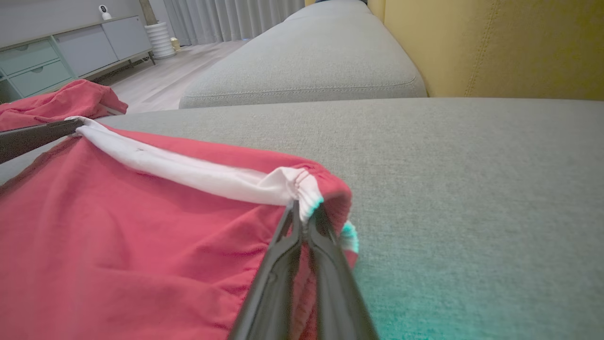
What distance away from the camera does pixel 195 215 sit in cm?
13.9

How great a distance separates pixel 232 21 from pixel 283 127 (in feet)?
12.651

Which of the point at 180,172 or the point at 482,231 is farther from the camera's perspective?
the point at 180,172

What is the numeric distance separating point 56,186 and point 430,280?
0.245m

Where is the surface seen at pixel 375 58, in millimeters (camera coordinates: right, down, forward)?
(156, -280, 494)

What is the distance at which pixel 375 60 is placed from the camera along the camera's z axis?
1.581 ft

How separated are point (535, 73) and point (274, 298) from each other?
0.484 m

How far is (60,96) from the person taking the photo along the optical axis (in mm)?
364

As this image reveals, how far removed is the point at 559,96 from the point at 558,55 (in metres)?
0.065

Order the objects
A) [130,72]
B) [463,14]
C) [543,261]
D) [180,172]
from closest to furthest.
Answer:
[543,261] < [180,172] < [463,14] < [130,72]

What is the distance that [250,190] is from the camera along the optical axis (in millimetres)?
120

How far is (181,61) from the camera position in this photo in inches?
102.66

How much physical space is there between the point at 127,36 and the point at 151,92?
110.5 cm

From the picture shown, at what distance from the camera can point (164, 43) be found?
2.784 m

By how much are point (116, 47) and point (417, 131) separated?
3.012m

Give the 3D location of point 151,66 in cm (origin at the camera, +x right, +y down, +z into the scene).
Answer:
(-171.8, -139.2, 258.4)

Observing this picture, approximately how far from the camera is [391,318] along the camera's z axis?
0.093 metres

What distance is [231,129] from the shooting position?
9.45 inches

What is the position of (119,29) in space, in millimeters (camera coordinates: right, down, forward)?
(-1778, -1551, 2158)

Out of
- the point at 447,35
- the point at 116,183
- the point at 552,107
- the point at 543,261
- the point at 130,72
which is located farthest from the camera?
the point at 130,72

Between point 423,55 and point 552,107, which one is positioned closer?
point 552,107

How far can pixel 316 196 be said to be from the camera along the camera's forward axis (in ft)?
0.305

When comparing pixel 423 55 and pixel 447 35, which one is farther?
pixel 423 55
